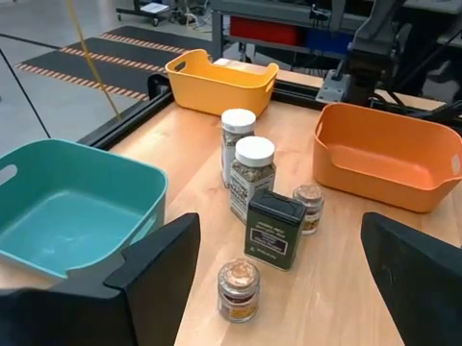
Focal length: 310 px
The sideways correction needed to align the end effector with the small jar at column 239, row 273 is 1.9 cm left.
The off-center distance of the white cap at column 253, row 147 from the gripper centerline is 0.5 cm left.
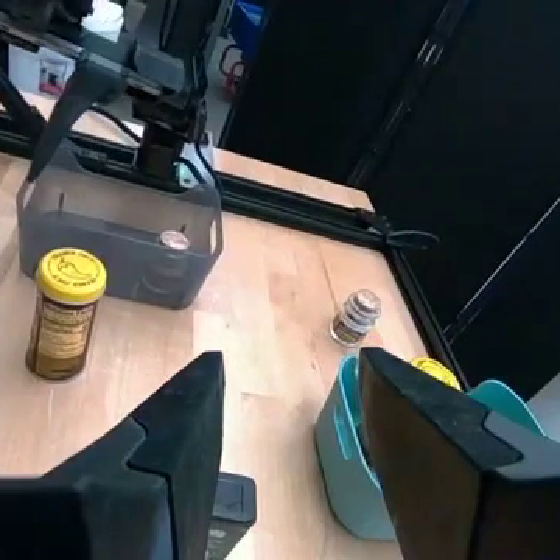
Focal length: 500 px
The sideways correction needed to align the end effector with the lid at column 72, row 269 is 13.0 cm left.
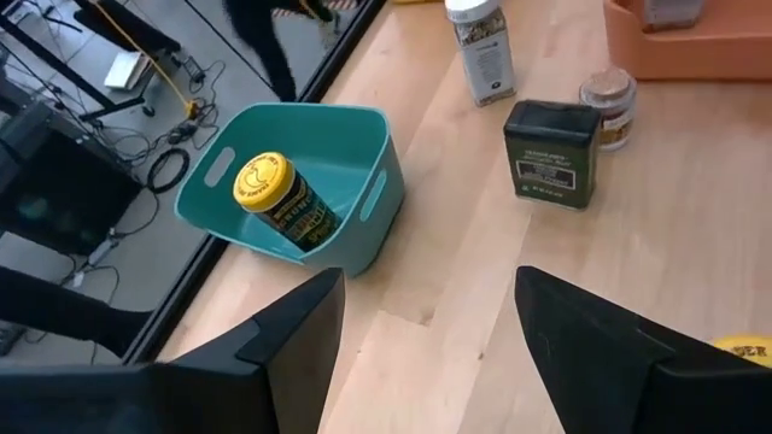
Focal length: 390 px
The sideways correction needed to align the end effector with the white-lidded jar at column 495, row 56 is 8.4 cm right.
